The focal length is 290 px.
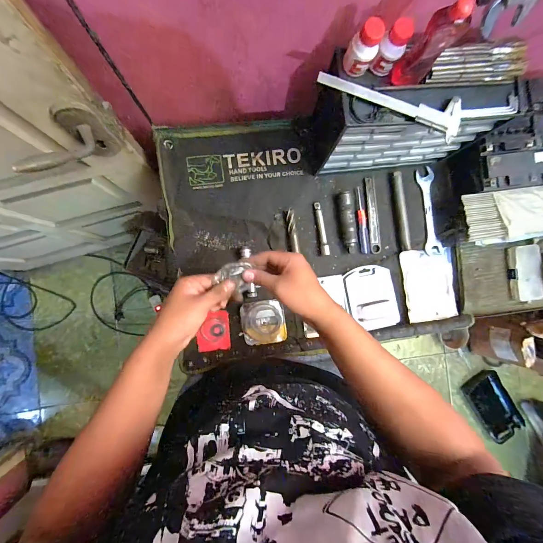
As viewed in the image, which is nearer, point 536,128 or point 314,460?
point 314,460

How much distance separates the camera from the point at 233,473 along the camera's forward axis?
25.9 centimetres

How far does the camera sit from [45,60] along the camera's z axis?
32.4cm

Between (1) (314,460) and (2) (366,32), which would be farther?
(2) (366,32)

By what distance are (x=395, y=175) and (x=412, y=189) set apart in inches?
2.25

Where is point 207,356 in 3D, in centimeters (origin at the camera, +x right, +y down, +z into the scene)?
(-13.3, 17.7, 59.5)

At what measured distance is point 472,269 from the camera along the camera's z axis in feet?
2.21

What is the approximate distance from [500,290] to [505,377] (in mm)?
1175

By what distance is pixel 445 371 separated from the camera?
1426 millimetres

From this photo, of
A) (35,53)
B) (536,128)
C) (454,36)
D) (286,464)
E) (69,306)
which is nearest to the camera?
(286,464)

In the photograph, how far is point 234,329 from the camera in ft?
2.03

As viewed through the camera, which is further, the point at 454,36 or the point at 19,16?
the point at 454,36

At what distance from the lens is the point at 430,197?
0.66 metres

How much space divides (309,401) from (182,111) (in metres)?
0.54

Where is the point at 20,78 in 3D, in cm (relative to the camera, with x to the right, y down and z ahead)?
(-31.0, -23.7, 35.2)

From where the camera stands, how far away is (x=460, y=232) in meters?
0.65

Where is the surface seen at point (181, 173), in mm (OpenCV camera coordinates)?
(-191, -208, 609)

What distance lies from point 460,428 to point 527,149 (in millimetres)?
577

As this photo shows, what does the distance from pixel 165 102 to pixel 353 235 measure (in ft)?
1.46

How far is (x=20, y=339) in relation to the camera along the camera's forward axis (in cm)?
128.0

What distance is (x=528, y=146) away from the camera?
57.4 cm

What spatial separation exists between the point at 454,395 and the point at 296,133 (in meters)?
1.49

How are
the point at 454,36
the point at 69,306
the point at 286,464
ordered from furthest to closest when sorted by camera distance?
1. the point at 69,306
2. the point at 454,36
3. the point at 286,464
